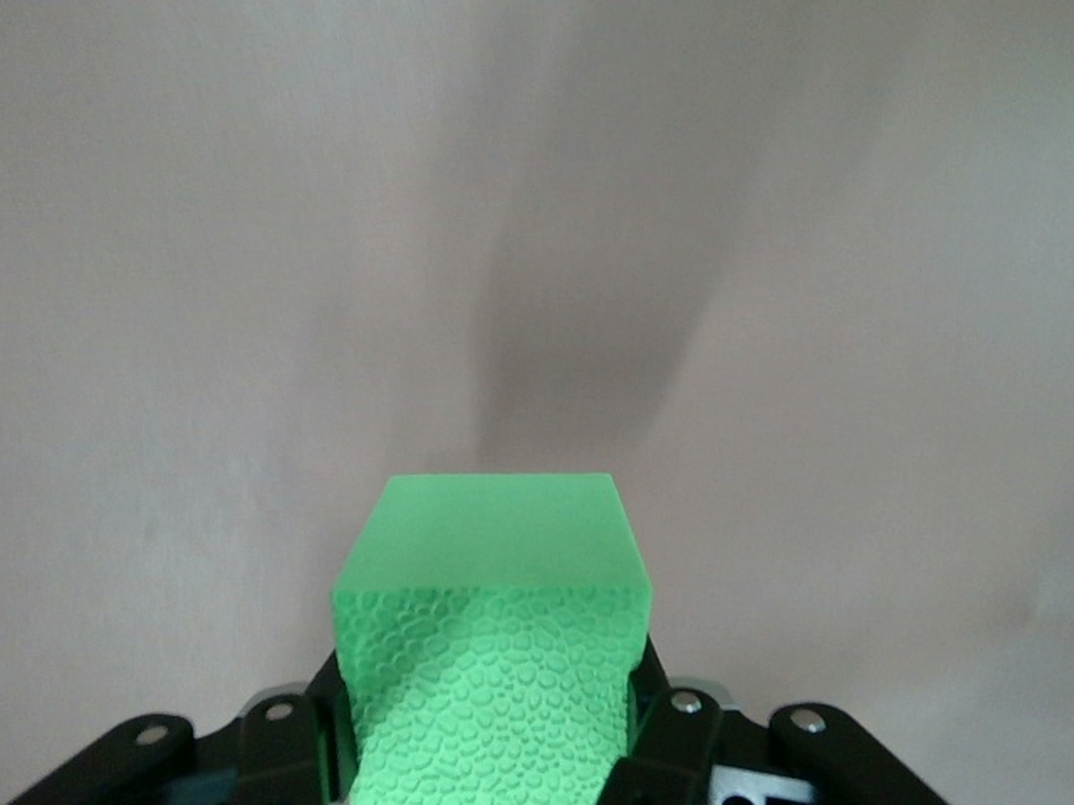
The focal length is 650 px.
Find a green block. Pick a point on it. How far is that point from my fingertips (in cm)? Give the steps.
Where the fingertips would meet: pixel (498, 641), depth ≈ 16.4 cm
Green block: pixel (494, 596), depth ≈ 12.1 cm
Forward = object depth − fingertip depth = 12.1 − 16.4 = -4.3 cm
Right of the fingertips ≈ 0.2 cm
Down from the fingertips ≈ -2.4 cm
Distance = √(forward² + right² + down²) = √((-4.3)² + 0.2² + (-2.4)²) = 4.9 cm
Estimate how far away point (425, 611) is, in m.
0.120
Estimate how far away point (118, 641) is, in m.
0.244
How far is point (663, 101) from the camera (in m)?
0.217
